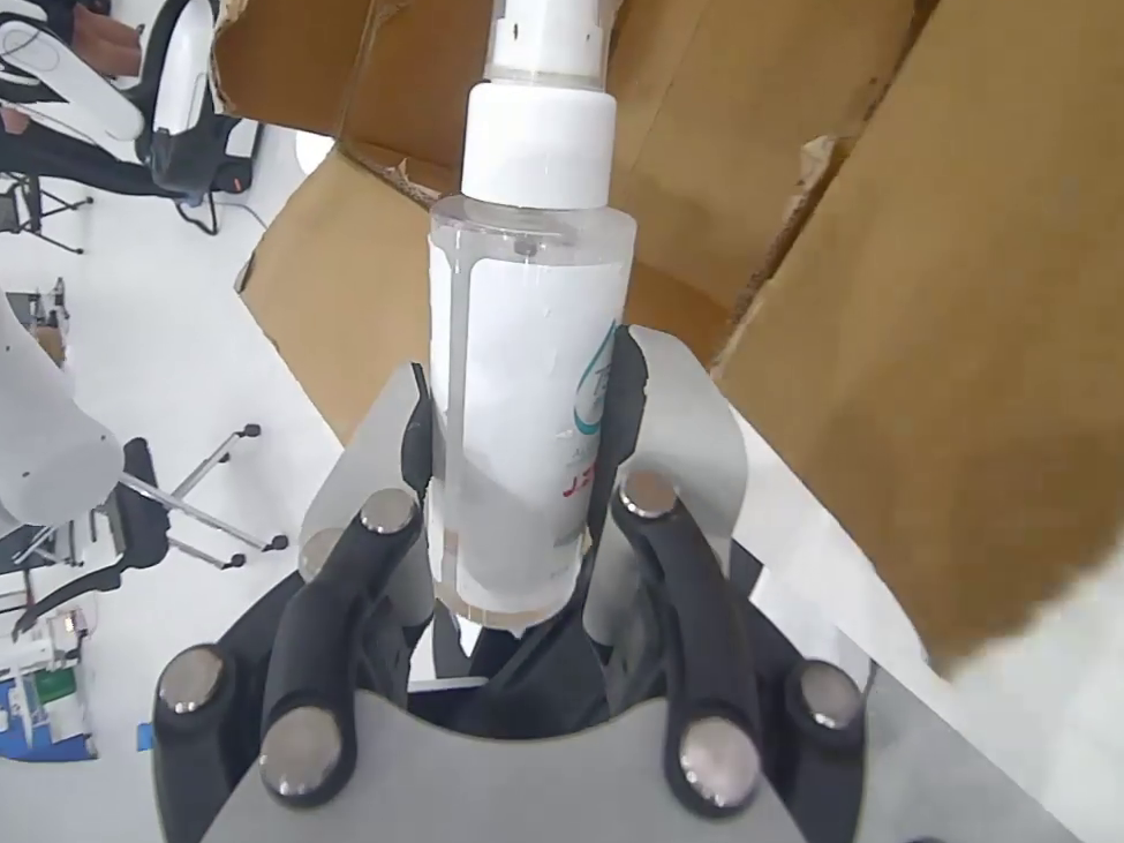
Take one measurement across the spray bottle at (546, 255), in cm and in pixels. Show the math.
Real span ≈ 3.7 cm
Edges: (430, 237), (628, 269)
Span in the image = √((628 - 430)² + (269 - 237)²) = 201 px
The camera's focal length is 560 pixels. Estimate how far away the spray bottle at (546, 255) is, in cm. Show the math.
Distance from the camera = focal length × real span / span in the image = 560 × 3.7 / 201 = 10.3 cm
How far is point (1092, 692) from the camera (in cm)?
23.4
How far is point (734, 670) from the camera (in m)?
0.065
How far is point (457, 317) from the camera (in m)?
0.103
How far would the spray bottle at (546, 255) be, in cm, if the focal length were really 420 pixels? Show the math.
Distance from the camera = focal length × real span / span in the image = 420 × 3.7 / 201 = 7.7 cm
